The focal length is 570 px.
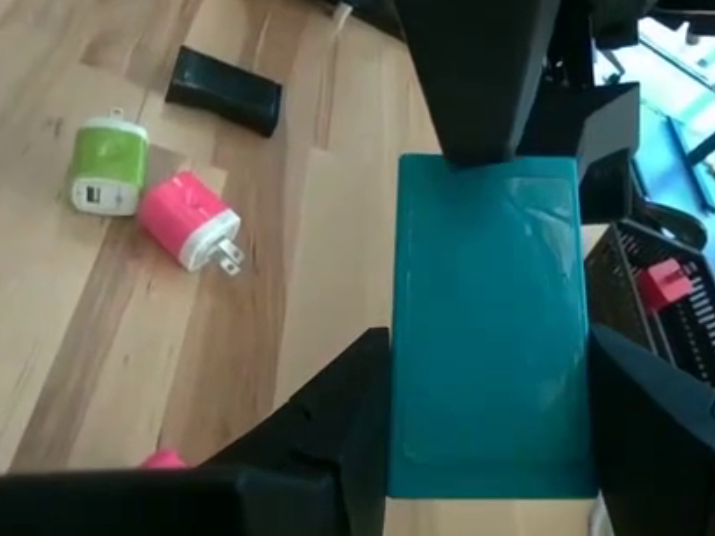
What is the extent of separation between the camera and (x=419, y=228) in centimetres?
9.7

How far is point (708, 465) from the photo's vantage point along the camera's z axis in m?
0.056

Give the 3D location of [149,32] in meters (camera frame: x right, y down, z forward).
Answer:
(-0.123, -0.141, 0.354)

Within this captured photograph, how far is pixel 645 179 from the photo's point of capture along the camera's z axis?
254.5 cm

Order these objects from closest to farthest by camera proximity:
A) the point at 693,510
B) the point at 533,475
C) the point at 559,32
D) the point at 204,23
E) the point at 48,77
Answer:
the point at 693,510, the point at 533,475, the point at 559,32, the point at 48,77, the point at 204,23

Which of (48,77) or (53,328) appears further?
(48,77)

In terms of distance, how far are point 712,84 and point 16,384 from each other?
166.08 inches

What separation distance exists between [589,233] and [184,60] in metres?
0.334

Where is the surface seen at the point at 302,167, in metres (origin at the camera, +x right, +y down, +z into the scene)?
(-0.032, -0.062, 0.353)

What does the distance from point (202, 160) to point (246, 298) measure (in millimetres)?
86

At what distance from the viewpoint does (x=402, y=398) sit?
0.290 ft

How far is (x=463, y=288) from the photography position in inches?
3.65

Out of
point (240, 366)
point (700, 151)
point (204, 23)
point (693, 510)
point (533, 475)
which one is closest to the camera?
point (693, 510)

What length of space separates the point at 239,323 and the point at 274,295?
25 mm

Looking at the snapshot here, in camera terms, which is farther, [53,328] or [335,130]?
[335,130]

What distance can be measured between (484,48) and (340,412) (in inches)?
2.24

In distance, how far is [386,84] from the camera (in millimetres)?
442

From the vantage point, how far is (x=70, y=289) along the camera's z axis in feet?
0.834

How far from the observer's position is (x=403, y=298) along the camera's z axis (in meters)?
0.094

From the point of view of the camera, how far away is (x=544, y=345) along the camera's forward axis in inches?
3.46

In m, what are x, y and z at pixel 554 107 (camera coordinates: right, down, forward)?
(0.050, -0.041, 0.137)

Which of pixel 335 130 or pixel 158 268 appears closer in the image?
pixel 158 268

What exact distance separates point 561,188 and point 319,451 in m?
0.061
